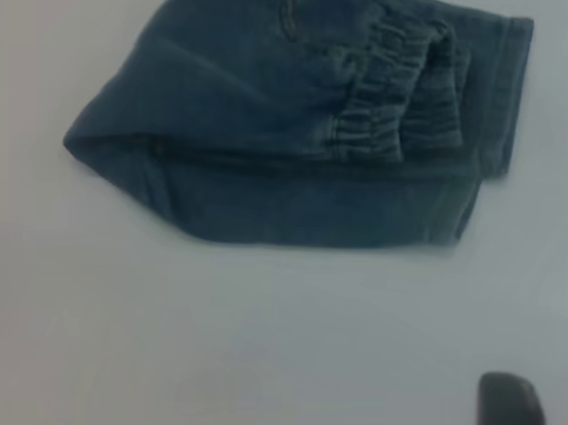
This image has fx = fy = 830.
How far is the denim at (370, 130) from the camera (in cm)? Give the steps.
Physical size ≈ 27.3 cm
Edges: (132, 52), (504, 174)
Apparent size = √((504 - 132)² + (174 - 52)²) = 391 px
Depth = focal length · physical size / apparent size = 830 · 27.3 / 391 = 58.0 cm
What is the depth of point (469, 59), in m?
0.62
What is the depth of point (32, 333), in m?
0.50
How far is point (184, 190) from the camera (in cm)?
54.4
